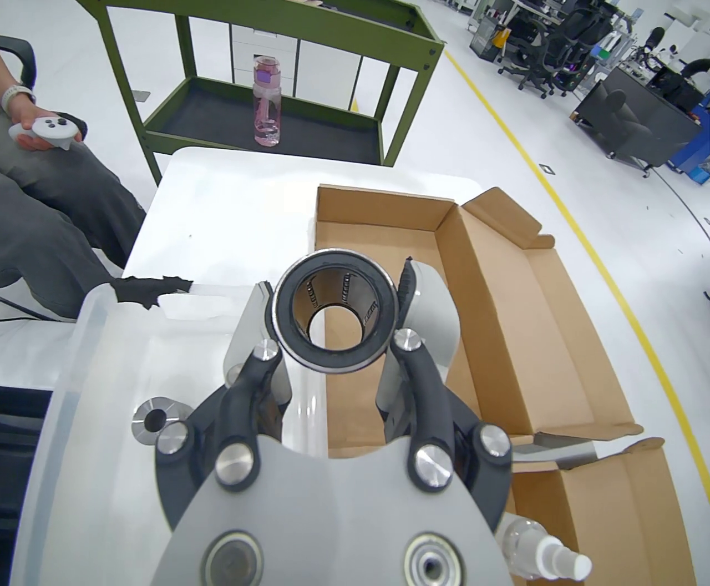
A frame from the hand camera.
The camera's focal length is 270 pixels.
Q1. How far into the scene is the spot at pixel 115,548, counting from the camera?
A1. 20.6 cm.

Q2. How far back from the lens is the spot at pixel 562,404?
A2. 30.6 cm.

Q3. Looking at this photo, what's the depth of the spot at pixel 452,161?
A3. 173.4 cm.

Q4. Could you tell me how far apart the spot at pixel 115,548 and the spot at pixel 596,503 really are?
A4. 46.4 cm.

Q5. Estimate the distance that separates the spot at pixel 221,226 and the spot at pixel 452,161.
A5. 178.3 cm.

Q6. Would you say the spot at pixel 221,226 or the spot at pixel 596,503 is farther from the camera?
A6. The spot at pixel 221,226.

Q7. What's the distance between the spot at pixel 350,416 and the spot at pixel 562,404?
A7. 26.2 cm.

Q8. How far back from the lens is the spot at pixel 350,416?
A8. 29.0 cm.

